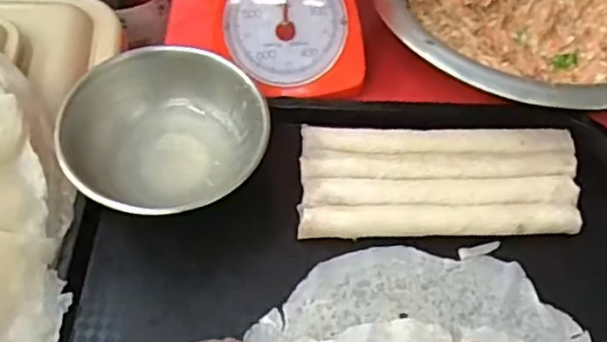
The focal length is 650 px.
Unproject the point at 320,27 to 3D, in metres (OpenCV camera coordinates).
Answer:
(0.015, -0.127, 0.573)

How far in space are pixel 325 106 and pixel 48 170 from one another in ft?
0.753

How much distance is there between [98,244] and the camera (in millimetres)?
491

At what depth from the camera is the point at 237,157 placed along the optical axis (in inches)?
20.71

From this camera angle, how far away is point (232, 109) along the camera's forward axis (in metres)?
0.531

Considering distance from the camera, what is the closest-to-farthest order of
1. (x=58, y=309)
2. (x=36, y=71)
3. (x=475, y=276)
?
(x=58, y=309)
(x=475, y=276)
(x=36, y=71)

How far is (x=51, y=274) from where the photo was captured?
0.454m

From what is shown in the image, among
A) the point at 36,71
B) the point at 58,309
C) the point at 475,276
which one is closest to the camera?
the point at 58,309

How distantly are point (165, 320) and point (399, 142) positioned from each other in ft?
0.760

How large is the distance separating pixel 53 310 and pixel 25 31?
272mm

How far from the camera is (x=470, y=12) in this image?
600 millimetres

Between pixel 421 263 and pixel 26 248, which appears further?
pixel 421 263

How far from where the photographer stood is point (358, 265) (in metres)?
0.488

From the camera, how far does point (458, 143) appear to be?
0.534 metres

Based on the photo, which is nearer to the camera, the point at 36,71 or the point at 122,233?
the point at 122,233

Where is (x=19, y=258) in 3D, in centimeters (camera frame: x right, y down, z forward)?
(-19.3, 6.0, 44.0)

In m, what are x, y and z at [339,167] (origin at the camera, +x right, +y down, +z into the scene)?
(0.029, -0.002, 0.516)

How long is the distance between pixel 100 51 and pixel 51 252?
226mm

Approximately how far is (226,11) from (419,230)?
25.4 centimetres

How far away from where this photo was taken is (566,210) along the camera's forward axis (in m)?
0.498

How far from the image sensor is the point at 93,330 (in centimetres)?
46.3

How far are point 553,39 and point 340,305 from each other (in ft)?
1.069

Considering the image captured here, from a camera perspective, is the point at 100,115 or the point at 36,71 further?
the point at 36,71
